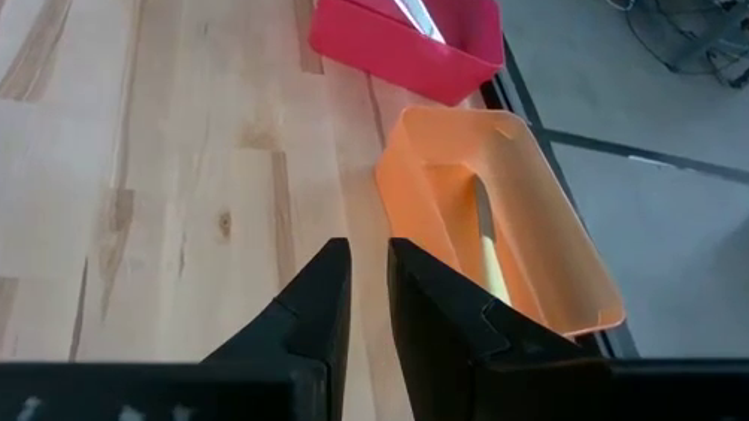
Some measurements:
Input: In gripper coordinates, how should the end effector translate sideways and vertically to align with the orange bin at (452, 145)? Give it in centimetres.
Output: right 9.4, down 6.4
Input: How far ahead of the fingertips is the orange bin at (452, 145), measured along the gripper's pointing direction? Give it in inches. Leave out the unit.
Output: 12.5
